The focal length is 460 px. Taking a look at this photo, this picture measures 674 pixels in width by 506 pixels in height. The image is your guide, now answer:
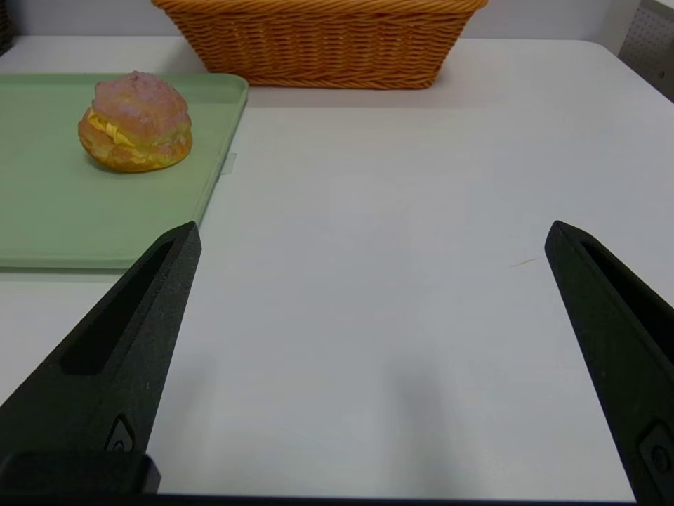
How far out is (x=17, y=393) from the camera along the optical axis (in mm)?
67

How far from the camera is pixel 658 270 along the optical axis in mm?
268

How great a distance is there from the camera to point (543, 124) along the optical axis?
15.86 inches

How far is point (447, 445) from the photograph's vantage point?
189 mm

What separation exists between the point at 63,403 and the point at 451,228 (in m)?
0.258

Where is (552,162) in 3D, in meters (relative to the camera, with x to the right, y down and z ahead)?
(0.169, -0.071, 0.357)

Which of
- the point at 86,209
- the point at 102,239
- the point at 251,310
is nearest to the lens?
the point at 251,310

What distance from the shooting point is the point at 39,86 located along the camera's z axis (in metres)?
0.448

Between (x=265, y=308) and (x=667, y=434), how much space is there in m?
0.193

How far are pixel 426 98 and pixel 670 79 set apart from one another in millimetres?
638

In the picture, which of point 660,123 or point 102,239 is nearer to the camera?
point 102,239

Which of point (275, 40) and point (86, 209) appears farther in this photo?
point (275, 40)

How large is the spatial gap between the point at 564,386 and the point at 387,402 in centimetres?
8.3

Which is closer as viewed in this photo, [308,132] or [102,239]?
[102,239]

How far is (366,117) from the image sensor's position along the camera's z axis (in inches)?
16.20

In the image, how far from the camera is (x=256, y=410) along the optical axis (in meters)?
0.199

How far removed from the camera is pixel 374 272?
264 millimetres

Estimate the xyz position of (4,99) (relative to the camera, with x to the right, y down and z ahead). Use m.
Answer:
(-0.315, -0.146, 0.426)

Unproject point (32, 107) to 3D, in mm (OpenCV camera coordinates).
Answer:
(-281, -134, 415)

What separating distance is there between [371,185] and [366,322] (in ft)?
0.412

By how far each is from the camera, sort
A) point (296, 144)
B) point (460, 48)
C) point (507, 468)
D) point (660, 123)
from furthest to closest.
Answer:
point (460, 48), point (660, 123), point (296, 144), point (507, 468)

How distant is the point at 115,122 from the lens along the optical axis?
1.026ft
